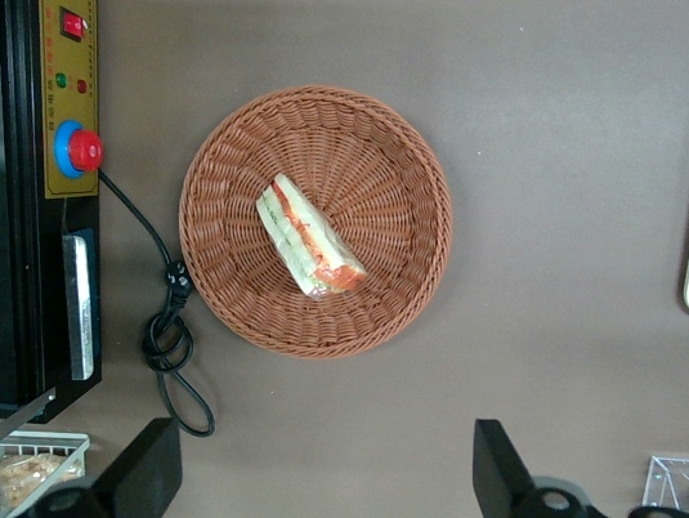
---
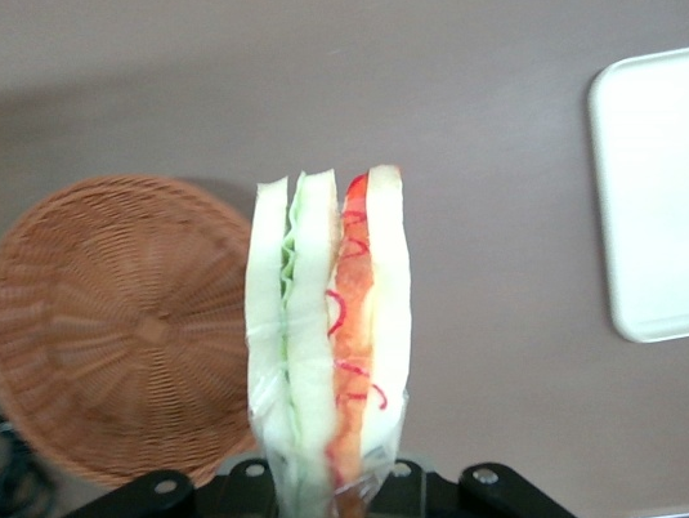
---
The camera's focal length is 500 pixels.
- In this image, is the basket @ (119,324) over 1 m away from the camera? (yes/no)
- no
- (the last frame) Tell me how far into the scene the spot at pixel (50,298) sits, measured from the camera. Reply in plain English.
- Close to 0.494 m.
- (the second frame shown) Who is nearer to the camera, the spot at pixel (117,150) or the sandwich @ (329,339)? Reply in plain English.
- The closer one is the sandwich @ (329,339).
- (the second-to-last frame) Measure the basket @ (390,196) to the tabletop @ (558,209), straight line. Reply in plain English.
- Straight line: 0.199 m.
